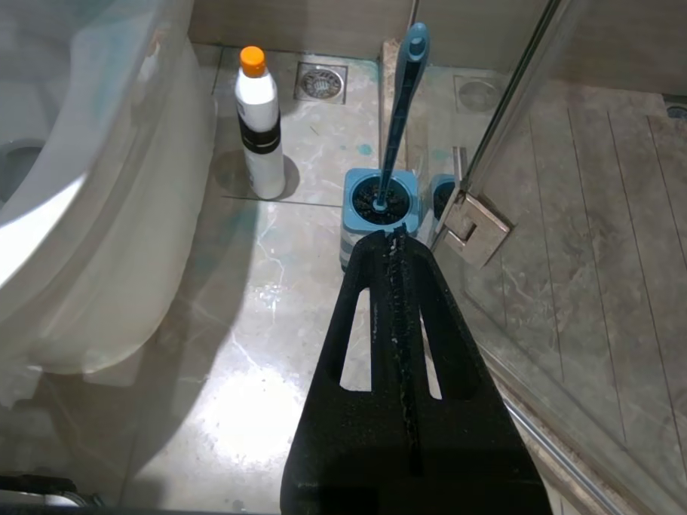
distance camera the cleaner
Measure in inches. 25.9
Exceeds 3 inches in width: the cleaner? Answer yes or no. no
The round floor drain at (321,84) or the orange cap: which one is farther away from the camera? round floor drain
